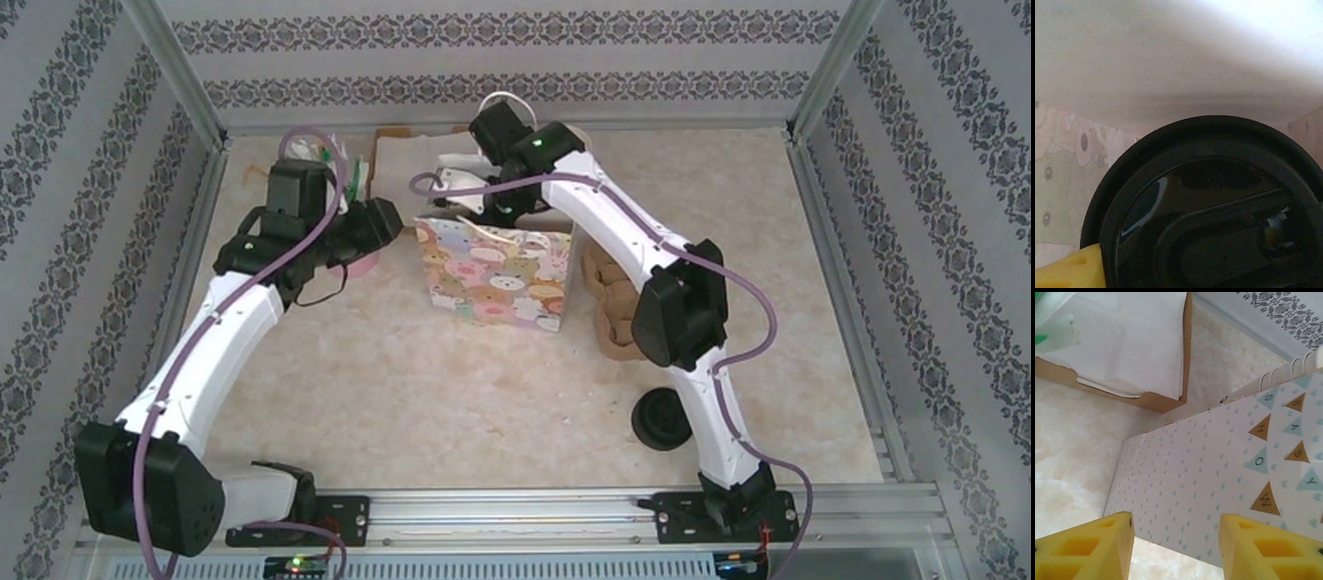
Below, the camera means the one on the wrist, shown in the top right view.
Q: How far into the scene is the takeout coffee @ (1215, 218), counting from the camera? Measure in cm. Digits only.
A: 8.4
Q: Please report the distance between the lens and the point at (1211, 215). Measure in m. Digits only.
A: 0.085
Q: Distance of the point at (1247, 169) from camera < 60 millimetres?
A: nope
